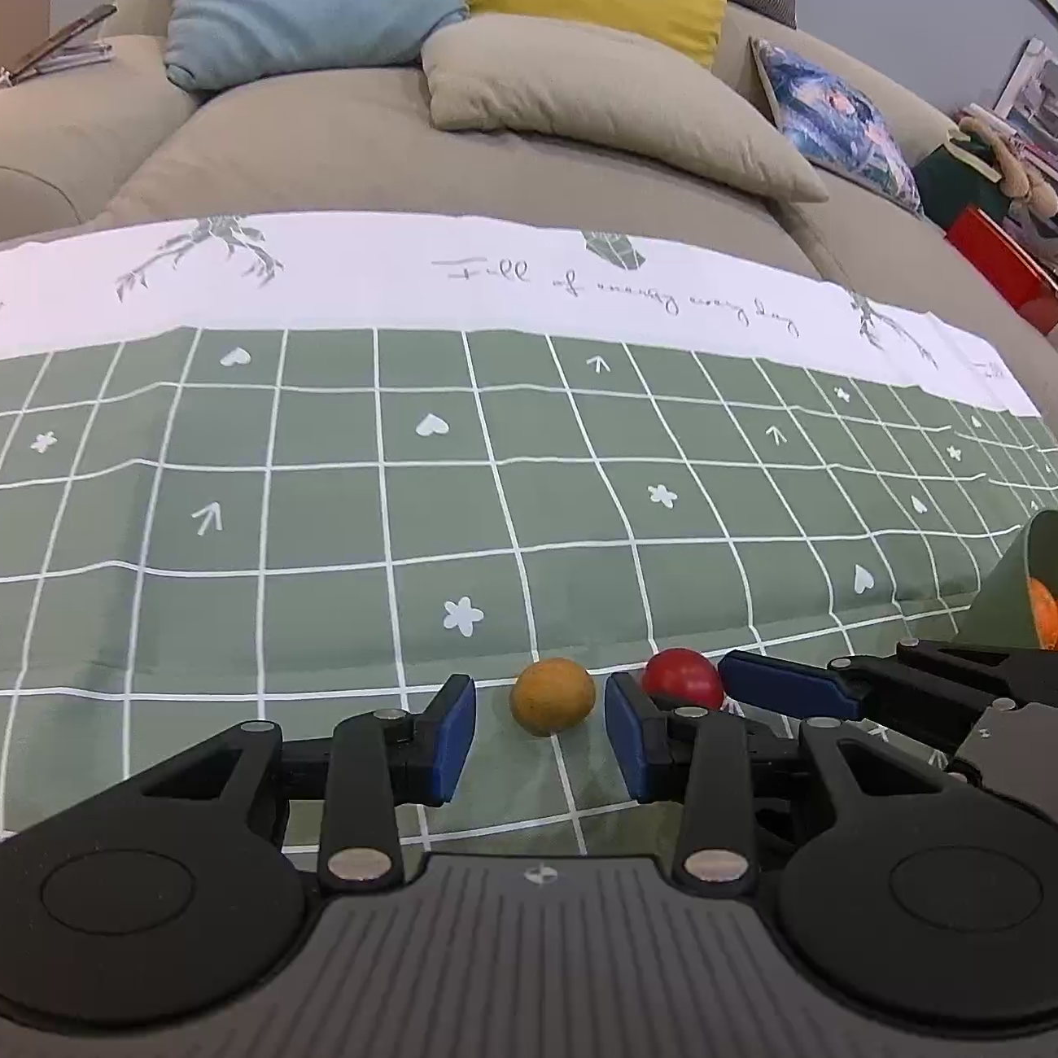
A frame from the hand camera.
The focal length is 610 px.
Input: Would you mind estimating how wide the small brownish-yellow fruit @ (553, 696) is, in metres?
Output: 0.028 metres
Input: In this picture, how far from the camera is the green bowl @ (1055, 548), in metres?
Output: 0.239 metres
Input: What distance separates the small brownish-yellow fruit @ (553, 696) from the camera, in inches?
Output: 7.2 inches
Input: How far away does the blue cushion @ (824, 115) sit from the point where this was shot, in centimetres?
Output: 74.6 centimetres
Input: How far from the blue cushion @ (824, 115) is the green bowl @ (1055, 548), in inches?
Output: 35.5 inches
